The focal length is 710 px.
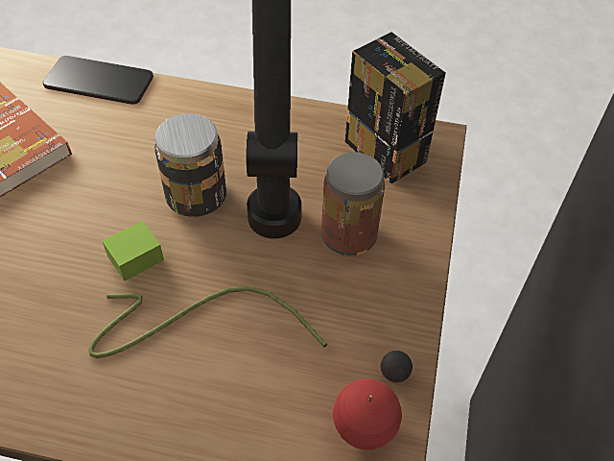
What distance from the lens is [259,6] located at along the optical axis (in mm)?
728

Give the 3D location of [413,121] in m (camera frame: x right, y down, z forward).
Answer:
(0.134, -0.137, 0.896)

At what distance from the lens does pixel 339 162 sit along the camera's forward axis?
82.8cm

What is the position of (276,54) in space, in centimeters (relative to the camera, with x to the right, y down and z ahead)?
(-3.2, -18.6, 75.2)

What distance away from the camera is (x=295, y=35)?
2600mm

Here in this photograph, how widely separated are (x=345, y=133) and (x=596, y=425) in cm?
49.4

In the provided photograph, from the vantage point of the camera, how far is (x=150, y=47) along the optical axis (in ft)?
8.342

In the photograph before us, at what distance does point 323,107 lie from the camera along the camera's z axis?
1.063 meters

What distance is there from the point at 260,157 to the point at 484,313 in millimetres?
1240

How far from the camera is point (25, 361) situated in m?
0.801

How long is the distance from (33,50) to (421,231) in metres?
2.052

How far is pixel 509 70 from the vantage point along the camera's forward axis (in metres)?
2.499

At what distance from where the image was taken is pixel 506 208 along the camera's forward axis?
2113 mm

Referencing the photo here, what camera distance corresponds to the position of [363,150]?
98.8cm

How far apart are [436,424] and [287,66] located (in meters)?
1.180

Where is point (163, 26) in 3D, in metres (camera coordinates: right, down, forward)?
(-0.526, -0.749, 2.618)

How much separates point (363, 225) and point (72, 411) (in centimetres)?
38.4

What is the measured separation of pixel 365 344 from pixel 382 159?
0.879 ft
